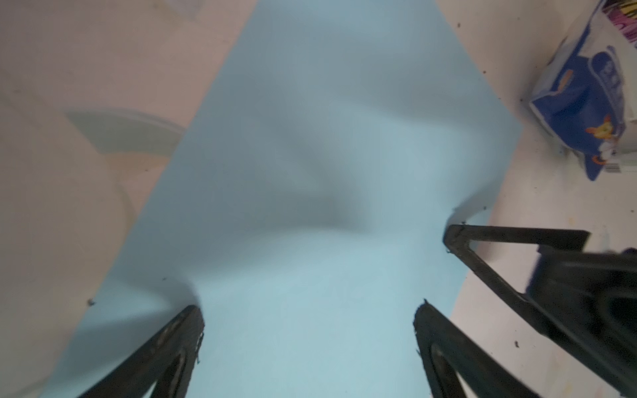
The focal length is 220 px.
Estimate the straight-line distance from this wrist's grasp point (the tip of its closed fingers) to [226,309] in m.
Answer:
0.039

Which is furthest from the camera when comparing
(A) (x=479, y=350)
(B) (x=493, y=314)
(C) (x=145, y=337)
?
(B) (x=493, y=314)

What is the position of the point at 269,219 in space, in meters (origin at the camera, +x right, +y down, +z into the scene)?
(-0.020, 0.012, 0.106)

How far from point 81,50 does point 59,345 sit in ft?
0.317

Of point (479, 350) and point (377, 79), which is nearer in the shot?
point (479, 350)

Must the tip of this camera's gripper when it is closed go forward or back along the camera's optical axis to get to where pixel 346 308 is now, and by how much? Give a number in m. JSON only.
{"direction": "forward", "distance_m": 0.033}

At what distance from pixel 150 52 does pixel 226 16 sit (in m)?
0.033

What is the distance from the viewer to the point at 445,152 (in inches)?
5.95

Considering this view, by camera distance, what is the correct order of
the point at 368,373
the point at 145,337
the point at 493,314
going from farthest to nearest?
the point at 493,314 → the point at 368,373 → the point at 145,337

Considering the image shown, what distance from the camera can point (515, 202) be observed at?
0.642ft

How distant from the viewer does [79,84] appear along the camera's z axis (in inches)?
2.98

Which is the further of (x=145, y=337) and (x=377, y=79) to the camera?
(x=377, y=79)

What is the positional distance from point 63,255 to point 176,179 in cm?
4.3

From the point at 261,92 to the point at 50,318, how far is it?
4.32 inches

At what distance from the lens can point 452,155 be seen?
0.505ft

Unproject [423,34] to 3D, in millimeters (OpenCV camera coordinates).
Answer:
(68, -90, 136)

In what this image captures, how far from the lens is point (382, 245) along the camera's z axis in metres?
0.135

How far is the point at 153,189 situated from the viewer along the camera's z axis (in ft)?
0.284

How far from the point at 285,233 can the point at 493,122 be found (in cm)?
18.0

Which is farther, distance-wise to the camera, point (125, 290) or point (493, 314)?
point (493, 314)

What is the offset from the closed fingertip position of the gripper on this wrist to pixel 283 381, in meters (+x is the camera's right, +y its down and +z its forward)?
(-0.015, 0.041, 0.020)

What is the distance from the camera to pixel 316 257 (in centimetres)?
11.8

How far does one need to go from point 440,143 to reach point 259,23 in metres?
0.125

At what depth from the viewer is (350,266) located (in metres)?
0.127

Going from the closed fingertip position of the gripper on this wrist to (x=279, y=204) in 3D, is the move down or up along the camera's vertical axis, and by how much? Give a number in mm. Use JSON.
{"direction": "up", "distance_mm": 45}

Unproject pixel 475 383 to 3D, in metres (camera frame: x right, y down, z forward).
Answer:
(0.046, 0.051, 0.063)

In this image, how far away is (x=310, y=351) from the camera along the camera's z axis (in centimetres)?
12.1
